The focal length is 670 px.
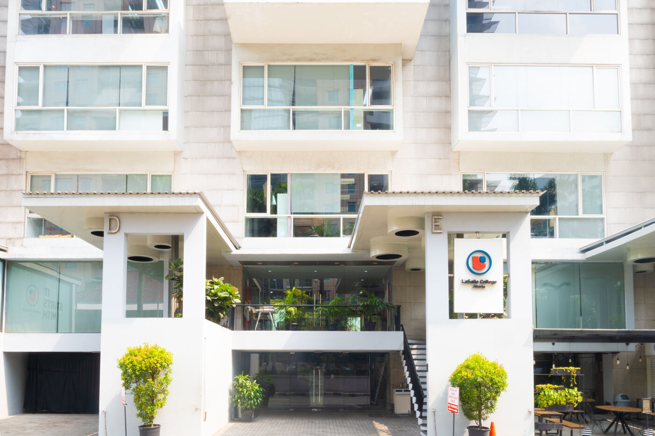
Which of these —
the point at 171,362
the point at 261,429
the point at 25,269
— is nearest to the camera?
the point at 171,362

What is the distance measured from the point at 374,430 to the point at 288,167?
8309 millimetres

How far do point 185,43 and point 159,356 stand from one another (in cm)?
1192

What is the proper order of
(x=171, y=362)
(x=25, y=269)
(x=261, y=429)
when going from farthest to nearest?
(x=25, y=269) → (x=261, y=429) → (x=171, y=362)

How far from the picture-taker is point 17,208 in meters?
20.6

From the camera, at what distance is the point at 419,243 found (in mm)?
17906

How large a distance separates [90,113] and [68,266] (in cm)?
470

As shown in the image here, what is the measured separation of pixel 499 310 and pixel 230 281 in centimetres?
968

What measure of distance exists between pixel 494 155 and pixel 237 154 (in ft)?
26.1

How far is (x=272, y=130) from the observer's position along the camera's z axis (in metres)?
20.1

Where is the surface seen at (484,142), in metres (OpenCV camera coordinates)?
(4.71, -2.25, 20.05)

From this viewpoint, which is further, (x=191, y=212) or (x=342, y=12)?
(x=342, y=12)

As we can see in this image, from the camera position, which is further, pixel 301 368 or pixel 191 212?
pixel 301 368

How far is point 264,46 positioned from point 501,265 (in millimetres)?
10597

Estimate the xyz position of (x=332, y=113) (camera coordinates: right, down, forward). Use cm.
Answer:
(16, -319, 2048)

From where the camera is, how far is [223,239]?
685 inches

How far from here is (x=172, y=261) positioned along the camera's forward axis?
17078 millimetres

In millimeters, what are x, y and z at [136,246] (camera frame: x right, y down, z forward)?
(-5188, 764, 18250)

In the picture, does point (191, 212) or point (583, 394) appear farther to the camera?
point (583, 394)

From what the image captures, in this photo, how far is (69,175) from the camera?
20688 mm

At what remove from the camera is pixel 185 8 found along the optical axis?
70.8 feet

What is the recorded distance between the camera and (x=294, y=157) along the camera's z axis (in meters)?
20.8

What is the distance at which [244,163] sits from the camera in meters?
20.7
